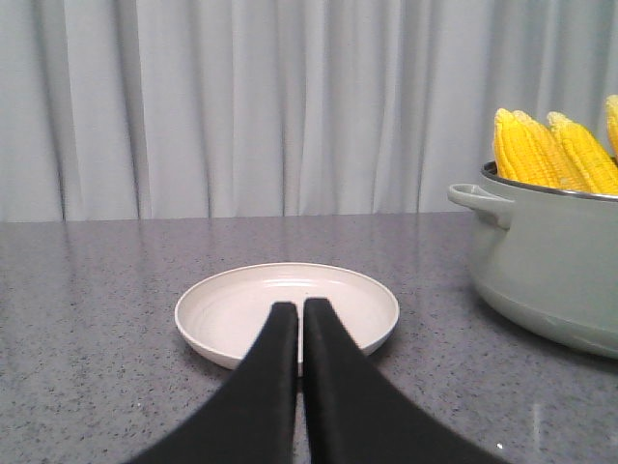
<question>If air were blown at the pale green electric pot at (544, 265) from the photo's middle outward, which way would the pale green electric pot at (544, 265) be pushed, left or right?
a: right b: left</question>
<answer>a: right</answer>
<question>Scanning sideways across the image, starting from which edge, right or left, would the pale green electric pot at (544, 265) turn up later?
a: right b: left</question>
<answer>b: left</answer>
